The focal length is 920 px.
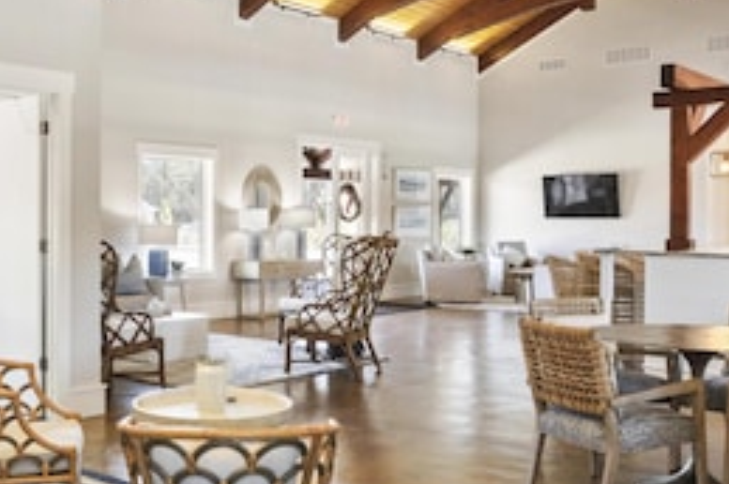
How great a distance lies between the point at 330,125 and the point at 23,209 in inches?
297

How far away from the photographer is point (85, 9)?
548 cm

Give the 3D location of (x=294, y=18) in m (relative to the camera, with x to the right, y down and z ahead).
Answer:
(-0.96, -2.97, 12.10)

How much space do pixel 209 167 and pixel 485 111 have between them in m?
5.97

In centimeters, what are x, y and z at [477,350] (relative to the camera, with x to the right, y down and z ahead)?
(103, 102, 892)

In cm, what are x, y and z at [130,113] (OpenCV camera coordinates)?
(-263, -144, 1005)

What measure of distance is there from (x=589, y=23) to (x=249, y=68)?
5720 mm

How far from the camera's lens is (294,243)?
12043 mm

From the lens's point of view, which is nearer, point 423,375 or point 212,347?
point 423,375

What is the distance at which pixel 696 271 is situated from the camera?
325 inches

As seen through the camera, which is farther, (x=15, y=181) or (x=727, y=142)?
(x=727, y=142)

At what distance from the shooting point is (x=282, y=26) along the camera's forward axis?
11.9 metres

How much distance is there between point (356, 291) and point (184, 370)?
156 cm

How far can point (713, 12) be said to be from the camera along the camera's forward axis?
44.1ft

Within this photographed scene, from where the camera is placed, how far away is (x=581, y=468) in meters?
4.87

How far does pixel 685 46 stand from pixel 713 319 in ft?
21.6

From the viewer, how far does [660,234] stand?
541 inches

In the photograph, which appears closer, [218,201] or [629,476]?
[629,476]

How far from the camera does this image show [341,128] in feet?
42.2

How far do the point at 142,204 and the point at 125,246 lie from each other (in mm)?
694

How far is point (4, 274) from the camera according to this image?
561cm

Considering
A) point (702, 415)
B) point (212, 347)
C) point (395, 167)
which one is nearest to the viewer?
point (702, 415)

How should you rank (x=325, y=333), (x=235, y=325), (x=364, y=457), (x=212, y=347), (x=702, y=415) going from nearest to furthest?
(x=702, y=415) < (x=364, y=457) < (x=325, y=333) < (x=212, y=347) < (x=235, y=325)
